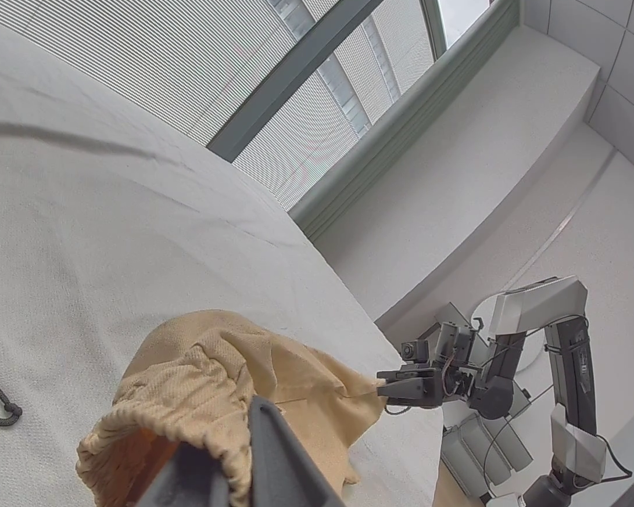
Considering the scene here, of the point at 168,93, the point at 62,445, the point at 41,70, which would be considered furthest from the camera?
the point at 168,93

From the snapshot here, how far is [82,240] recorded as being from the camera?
266 mm

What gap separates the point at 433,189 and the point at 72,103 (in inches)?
86.11

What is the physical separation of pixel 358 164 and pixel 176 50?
1.348 metres

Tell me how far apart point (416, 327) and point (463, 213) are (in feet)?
3.578

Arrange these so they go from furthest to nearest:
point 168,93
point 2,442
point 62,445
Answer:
1. point 168,93
2. point 62,445
3. point 2,442

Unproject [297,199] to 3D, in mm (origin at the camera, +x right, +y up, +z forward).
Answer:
(-130, 373, 2078)

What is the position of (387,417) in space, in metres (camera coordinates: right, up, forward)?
(0.169, -0.353, 0.628)

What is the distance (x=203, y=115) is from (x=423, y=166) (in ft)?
5.316

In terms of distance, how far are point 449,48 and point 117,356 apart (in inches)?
98.62

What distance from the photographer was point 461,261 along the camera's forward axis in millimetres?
2623

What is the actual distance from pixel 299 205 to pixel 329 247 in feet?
1.620

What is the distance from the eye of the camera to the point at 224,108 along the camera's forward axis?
1.336m

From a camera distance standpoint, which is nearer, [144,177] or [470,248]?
[144,177]

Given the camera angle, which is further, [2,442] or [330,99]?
[330,99]

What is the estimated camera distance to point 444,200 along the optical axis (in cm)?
213.4

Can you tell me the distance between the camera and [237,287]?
1.649 feet

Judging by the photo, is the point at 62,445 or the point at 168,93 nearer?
the point at 62,445

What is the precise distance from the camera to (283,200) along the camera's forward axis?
1994 millimetres

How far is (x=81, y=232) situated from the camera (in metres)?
0.271

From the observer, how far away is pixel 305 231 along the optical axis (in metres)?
2.184

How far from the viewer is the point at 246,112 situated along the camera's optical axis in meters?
1.393

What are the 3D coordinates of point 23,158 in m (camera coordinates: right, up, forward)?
(-0.357, 0.122, 0.247)
